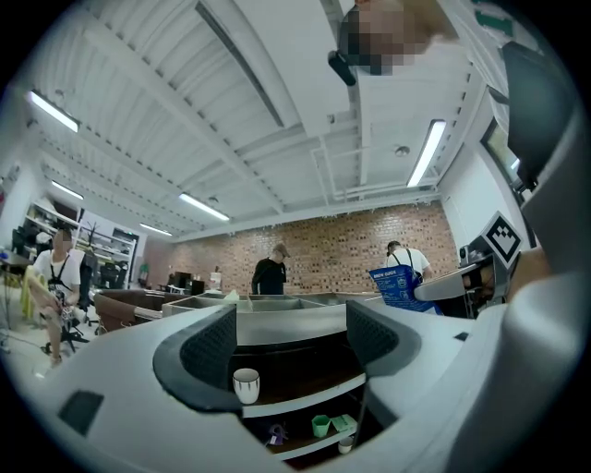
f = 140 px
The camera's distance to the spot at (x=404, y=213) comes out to 234 cm.
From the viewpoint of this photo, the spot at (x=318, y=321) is 33 cm away.
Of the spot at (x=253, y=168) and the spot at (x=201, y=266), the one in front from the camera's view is the spot at (x=253, y=168).
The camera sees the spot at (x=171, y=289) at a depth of 345 cm.
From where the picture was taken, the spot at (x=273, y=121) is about 143 cm away.
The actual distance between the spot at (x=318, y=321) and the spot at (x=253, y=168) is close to 243 cm.
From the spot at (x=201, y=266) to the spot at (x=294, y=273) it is 309 cm.
